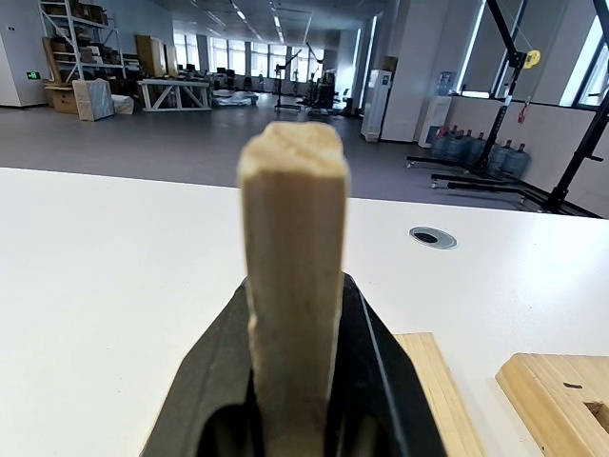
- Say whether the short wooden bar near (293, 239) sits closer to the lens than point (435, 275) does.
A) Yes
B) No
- A
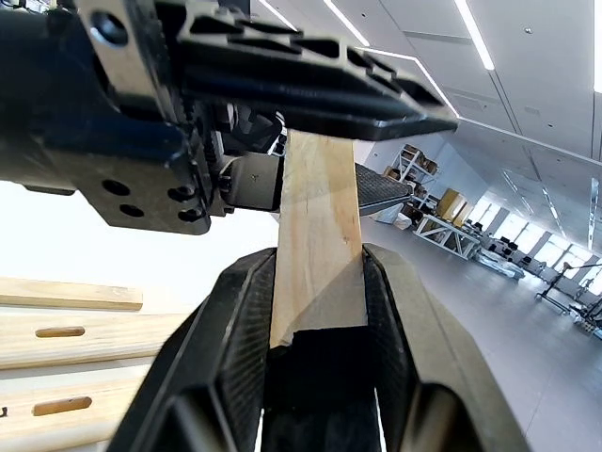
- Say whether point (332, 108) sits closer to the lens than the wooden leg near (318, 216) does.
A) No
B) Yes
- B
